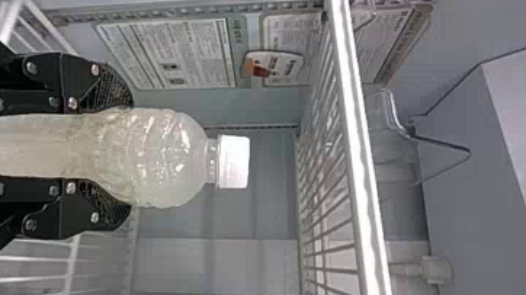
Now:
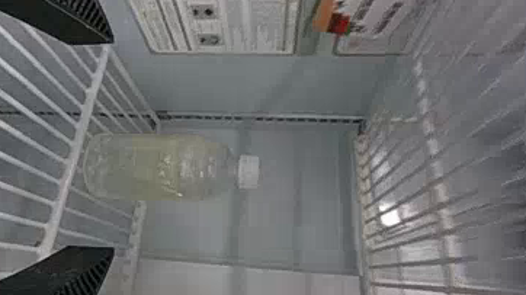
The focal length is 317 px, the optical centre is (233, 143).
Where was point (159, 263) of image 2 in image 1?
[153, 240]
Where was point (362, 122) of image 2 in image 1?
[298, 128]
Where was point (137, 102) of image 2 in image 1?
hidden
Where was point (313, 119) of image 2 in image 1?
[262, 127]
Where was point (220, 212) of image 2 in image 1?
[196, 201]
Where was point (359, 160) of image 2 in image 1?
[297, 156]
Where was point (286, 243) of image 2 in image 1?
[246, 220]
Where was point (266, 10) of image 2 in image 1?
[212, 65]
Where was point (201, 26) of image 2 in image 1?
[170, 74]
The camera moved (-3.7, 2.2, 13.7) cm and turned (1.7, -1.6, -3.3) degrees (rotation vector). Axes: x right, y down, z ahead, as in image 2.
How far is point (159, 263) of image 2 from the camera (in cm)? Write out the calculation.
Match in image 1: (153, 240)
Lens distortion: small
With the camera's turn undone = (153, 240) rotated by (-1.7, 1.6, 3.3) degrees = (156, 245)
Shift in y = 245 - 263 = -18 px
Pixels from centre = 245 - 143 = 102 px
Depth = (focal length * move down - pixels from centre * move ahead) / shift = (317 * 2.2 - 102 * 13.7) / (-18) = (697.4 - 1397.4) / (-18) = -700 / (-18) = 38.9 cm
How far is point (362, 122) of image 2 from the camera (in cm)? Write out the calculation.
Match in image 1: (298, 128)
Lens distortion: small
With the camera's turn undone = (298, 128) rotated by (-1.7, 1.6, 3.3) degrees = (308, 141)
Shift in x = 308 - 362 = -54 px
Pixels from centre = 308 - 233 = 75 px
Depth = (focal length * move right - pixels from centre * move ahead) / shift = (317 * (-3.7) - 75 * 13.7) / (-54) = (-1172.9 - 1027.5) / (-54) = -2200.4 / (-54) = 40.7 cm
